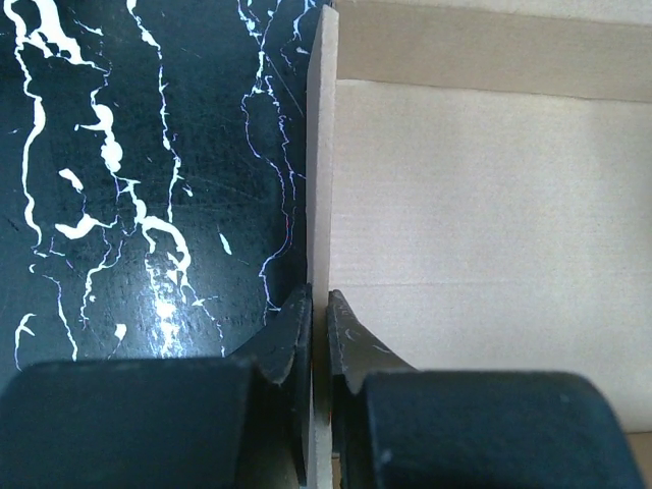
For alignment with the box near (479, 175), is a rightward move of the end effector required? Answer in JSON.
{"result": true}
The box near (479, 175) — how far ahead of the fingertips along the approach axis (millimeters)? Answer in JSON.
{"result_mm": 68}
